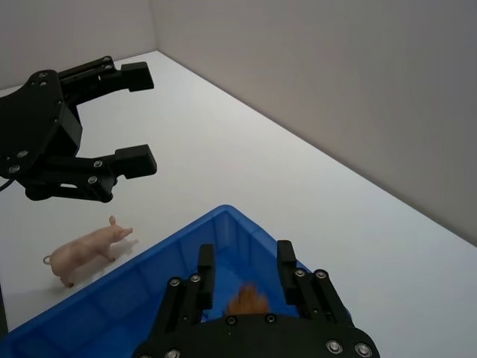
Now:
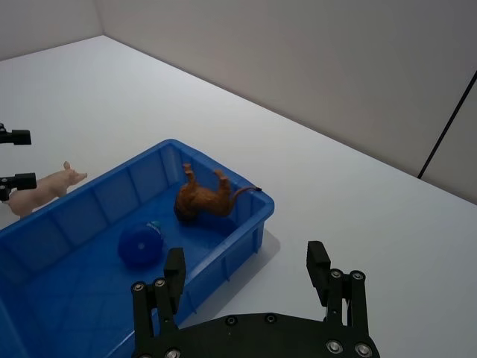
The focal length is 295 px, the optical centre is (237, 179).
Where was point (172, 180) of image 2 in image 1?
[223, 244]
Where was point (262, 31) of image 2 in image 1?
[335, 73]
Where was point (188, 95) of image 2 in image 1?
[242, 130]
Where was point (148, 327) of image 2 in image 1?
on the gripper
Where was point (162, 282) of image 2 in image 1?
on the gripper
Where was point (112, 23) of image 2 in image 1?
[167, 39]
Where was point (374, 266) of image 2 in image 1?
out of view
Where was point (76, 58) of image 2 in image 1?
hidden
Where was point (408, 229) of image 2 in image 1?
out of view
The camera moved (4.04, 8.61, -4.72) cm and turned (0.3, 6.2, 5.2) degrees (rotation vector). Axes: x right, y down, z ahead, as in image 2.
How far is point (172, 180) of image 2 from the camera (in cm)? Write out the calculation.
In image 1: (223, 244)
Lens distortion: small
Corrected for the turn = (223, 244) rotated by (-0.3, -6.2, -5.2) degrees = (197, 249)
Parallax in y = 249 - 180 = 69 px
Pixels from centre = 249 - 179 = 70 px
Depth = (focal length * move down - pixels from centre * move ahead) / parallax = (295 * 8.61 - 70 * (-4.72)) / 69 = (2539.95 - (-330.4)) / 69 = 2870.35 / 69 = 41.6 cm
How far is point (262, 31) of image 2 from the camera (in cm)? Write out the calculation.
In image 1: (335, 73)
Lens distortion: small
Corrected for the turn = (335, 73) rotated by (-0.3, -6.2, -5.2) degrees = (291, 71)
Parallax in y = 71 - 31 = 40 px
Pixels from centre = 71 - 179 = -108 px
Depth = (focal length * move down - pixels from centre * move ahead) / parallax = (295 * 8.61 - (-108) * (-4.72)) / 40 = (2539.95 - 509.76) / 40 = 2030.19 / 40 = 50.8 cm
